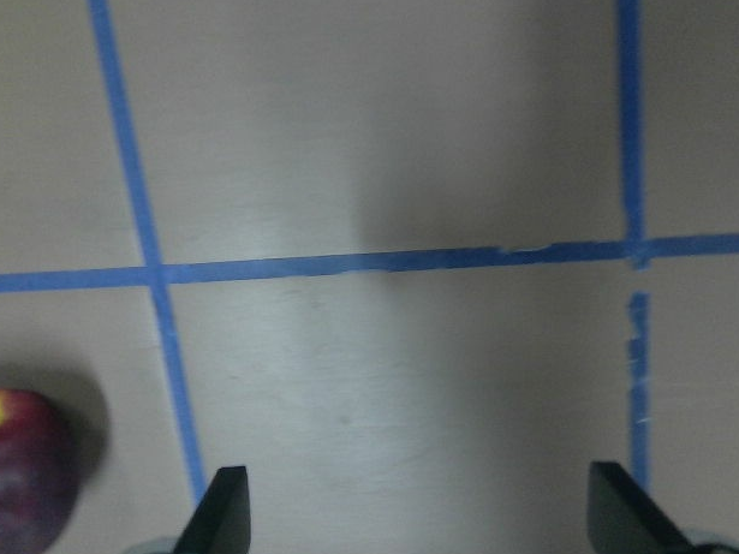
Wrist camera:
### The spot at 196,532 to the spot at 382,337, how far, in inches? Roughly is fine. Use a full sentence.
The estimated distance from the spot at 382,337 to the spot at 196,532 is 7 inches.

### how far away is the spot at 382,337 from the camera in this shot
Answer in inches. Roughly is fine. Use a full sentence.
The estimated depth of the spot at 382,337 from the camera is 11 inches.

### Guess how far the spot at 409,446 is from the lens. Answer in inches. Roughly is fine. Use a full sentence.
The camera sees the spot at 409,446 at a depth of 12 inches.

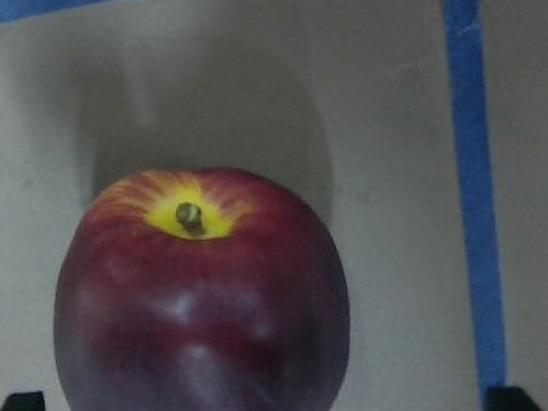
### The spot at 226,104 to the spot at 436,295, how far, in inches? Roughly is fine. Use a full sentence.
The estimated distance from the spot at 436,295 to the spot at 226,104 is 4 inches.

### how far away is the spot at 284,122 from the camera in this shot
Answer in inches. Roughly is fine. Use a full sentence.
The estimated depth of the spot at 284,122 from the camera is 8 inches.

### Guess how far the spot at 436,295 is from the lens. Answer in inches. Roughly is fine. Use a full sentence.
The camera sees the spot at 436,295 at a depth of 9 inches.

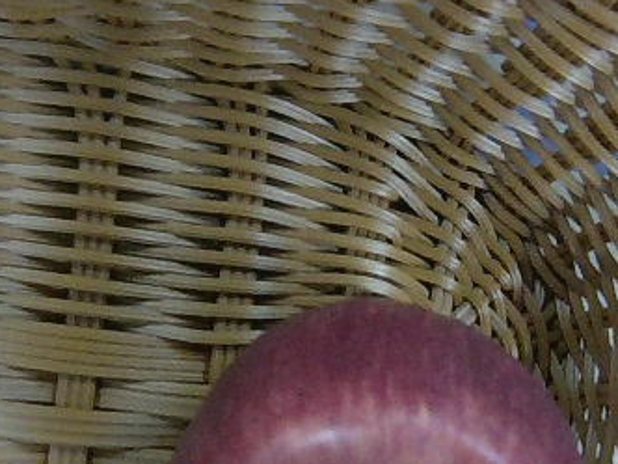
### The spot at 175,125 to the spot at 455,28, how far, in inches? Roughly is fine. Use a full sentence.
The estimated distance from the spot at 455,28 to the spot at 175,125 is 3 inches.

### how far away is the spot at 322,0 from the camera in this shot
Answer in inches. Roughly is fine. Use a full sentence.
The estimated depth of the spot at 322,0 from the camera is 7 inches.

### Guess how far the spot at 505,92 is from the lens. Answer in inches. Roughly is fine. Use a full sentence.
The camera sees the spot at 505,92 at a depth of 8 inches.

